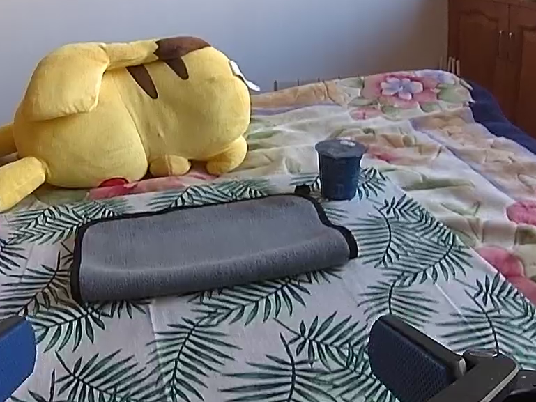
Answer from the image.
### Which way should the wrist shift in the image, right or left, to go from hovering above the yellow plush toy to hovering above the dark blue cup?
right

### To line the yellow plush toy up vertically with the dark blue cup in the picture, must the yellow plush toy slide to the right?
yes

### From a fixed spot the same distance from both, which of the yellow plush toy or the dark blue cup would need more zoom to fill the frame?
the dark blue cup

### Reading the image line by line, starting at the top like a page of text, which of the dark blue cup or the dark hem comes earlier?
the dark blue cup

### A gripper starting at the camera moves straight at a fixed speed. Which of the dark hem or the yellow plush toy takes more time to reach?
the yellow plush toy

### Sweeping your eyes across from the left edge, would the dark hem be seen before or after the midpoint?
before

